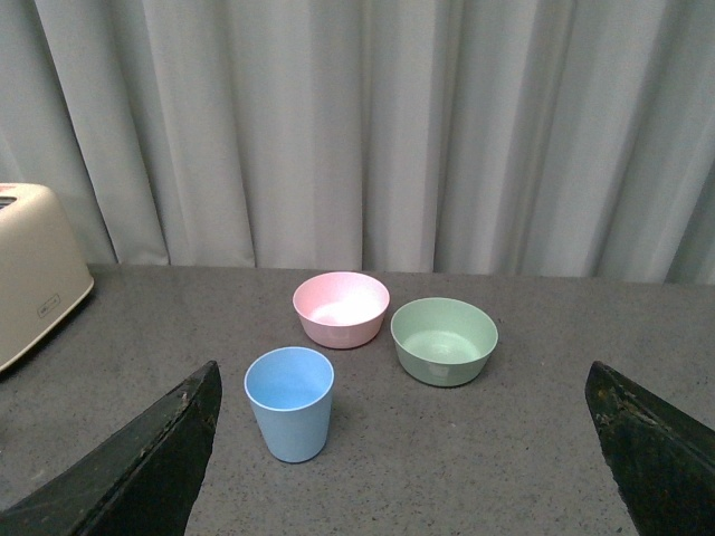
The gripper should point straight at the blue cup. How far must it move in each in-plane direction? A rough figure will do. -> left: 8 cm and down: 23 cm
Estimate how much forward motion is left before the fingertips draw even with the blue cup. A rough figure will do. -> 24 cm
